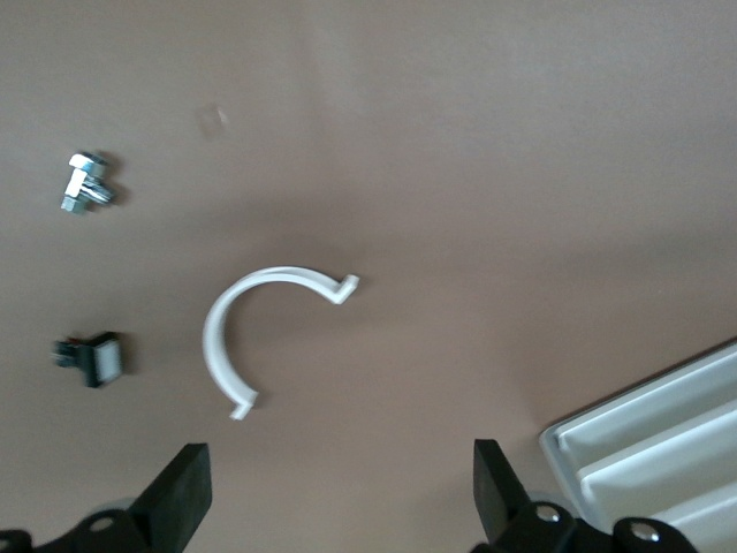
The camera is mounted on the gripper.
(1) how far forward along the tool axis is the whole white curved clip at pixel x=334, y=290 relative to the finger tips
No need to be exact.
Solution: Approximately 0.27 m
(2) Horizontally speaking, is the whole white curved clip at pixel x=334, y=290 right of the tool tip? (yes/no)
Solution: No
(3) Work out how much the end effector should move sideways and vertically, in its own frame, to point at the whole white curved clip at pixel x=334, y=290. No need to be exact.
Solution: Left: 0.03 m, up: 0.03 m
